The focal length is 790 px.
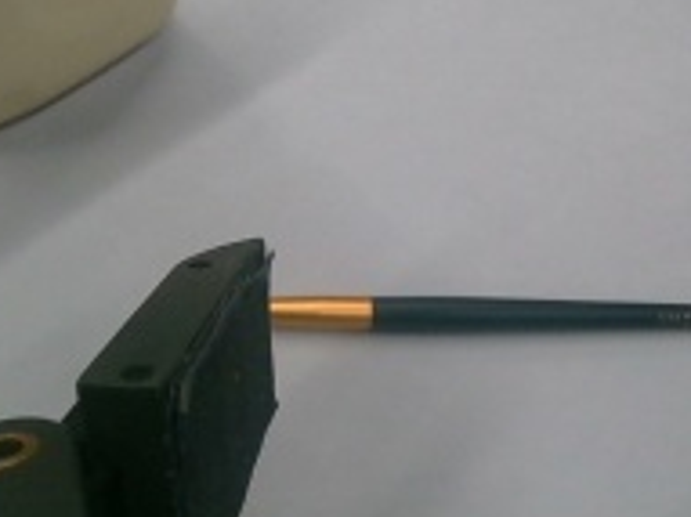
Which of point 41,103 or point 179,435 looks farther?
point 41,103

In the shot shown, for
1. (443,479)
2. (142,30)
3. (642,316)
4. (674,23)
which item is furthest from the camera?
(674,23)

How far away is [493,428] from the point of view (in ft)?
0.577

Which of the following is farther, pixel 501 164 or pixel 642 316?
pixel 501 164

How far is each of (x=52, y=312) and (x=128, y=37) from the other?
80 millimetres

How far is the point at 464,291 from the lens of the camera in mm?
196

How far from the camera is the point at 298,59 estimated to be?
0.238 m

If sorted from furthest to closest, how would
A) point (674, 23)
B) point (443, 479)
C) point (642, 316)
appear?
point (674, 23), point (642, 316), point (443, 479)

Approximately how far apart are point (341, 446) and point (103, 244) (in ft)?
0.249

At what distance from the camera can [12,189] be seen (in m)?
0.201

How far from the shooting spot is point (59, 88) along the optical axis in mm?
211

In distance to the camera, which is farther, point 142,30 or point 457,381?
point 142,30

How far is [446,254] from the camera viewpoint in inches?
7.96

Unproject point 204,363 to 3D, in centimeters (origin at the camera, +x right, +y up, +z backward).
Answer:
(-1.4, -1.1, -8.0)

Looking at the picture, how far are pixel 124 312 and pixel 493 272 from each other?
9.0 cm

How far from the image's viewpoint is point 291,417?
173 mm

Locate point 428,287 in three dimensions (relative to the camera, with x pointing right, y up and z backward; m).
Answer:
(0.021, -0.007, -0.196)

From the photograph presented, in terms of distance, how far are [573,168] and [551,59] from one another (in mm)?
46

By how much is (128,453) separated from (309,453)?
0.323 feet

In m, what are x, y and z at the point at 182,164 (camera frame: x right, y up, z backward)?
(-0.042, 0.024, -0.211)

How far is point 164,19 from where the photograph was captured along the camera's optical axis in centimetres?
22.7

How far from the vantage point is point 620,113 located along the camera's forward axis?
24.0 centimetres

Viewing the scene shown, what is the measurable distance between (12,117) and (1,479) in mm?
155
